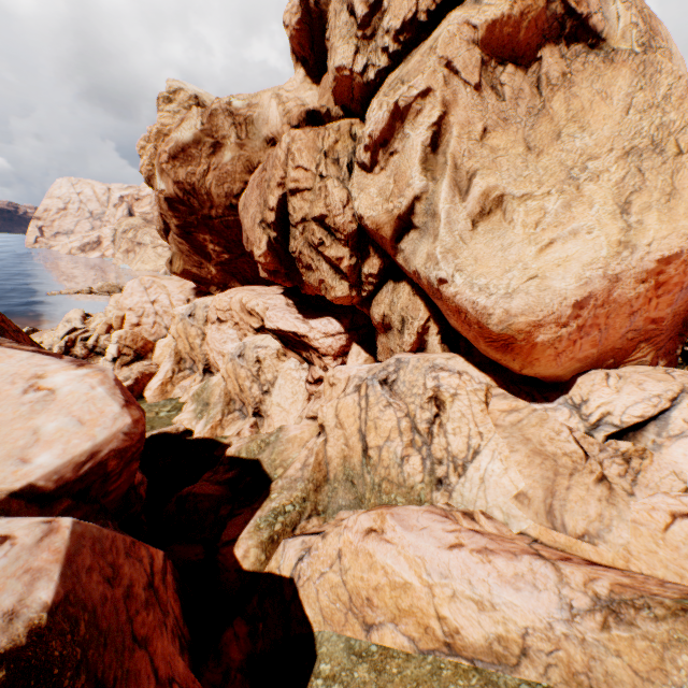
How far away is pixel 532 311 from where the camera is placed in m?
10.2

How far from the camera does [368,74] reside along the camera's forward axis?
55.0ft

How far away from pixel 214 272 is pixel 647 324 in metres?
30.7

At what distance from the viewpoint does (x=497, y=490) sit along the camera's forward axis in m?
11.7

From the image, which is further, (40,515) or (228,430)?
(228,430)

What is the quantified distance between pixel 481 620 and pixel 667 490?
23.0 ft

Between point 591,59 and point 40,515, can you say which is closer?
point 40,515

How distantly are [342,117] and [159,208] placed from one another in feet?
60.8

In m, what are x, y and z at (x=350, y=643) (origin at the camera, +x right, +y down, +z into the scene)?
(0.18, 7.87, 9.05)

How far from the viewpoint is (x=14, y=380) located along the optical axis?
9492mm

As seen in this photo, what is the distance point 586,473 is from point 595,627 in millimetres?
4500

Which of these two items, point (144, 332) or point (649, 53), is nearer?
point (649, 53)

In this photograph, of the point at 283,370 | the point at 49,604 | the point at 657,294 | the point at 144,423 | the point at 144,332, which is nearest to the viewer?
the point at 49,604

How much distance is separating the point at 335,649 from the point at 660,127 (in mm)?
20730

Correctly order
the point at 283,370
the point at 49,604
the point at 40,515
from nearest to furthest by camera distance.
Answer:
the point at 49,604 → the point at 40,515 → the point at 283,370

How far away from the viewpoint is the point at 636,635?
650cm

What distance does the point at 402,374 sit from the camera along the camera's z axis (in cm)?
1470

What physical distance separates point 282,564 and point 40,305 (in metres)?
74.0

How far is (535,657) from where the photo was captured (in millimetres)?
7336

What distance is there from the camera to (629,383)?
11.9m

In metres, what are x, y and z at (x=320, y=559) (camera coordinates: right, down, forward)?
(-0.71, 6.59, 10.52)

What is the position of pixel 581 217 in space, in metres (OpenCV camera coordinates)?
(7.99, -4.26, 11.60)

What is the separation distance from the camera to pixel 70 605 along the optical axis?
5227mm
